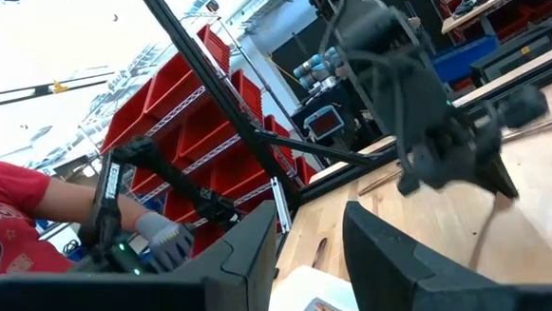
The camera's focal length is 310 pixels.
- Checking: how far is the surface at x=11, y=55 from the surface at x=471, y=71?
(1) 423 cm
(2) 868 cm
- (1) 423 cm
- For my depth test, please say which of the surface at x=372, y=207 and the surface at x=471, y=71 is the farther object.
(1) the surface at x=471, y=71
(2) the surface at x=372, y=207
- (1) the surface at x=471, y=71
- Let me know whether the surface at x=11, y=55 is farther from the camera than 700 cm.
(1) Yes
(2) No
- (2) No
